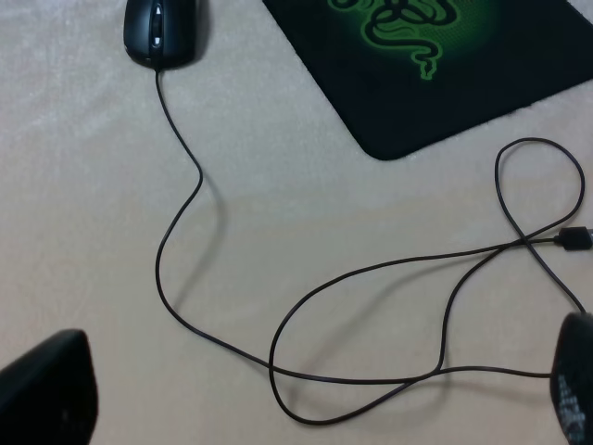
How far is the spot at pixel <42, 191> from me, looking through this camera?
=> 401 millimeters
need distance the spot at pixel <406, 37> to the spot at pixel <42, 191>
=> 315 millimeters
Which sits in front relative to the camera, the USB plug at <576, 237> or the black mouse at <159, 31>?
=> The USB plug
